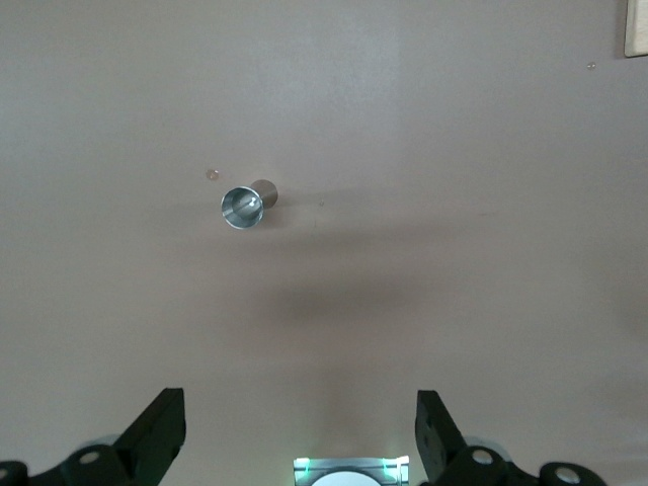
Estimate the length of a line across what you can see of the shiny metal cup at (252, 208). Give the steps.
True size ≈ 4.9 cm
Edges: (245, 186), (257, 224)
Size in pixels = sqrt((257 - 245)^2 + (224 - 186)^2) = 40 px
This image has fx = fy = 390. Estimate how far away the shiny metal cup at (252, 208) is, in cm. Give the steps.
Depth = focal length * true size / size in pixels = 390 * 4.9 / 40 = 47.8 cm
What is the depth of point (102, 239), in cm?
57.4
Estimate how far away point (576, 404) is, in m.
0.624
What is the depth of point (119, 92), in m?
0.518
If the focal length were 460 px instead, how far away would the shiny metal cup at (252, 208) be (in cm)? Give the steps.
Depth = focal length * true size / size in pixels = 460 * 4.9 / 40 = 56.4 cm
